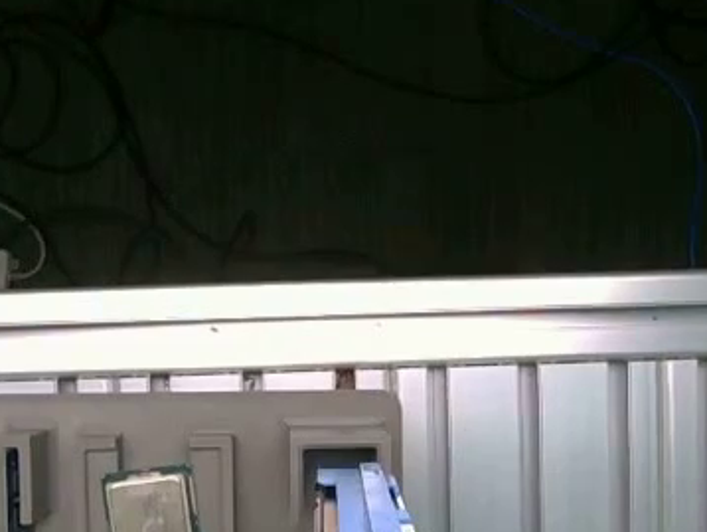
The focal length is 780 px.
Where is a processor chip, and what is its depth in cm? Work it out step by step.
Position in the image: (151, 505)
Opposite edges: (109, 519), (195, 509)
Apparent size = sqrt((195 - 109)^2 + (519 - 509)^2) = 87 px
Actual size: about 3.5 cm
Distance from the camera = focal length * actual size / apparent size = 780 * 3.5 / 87 = 31.4 cm
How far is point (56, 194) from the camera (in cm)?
117.0
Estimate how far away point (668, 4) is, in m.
1.182
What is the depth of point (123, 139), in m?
1.170
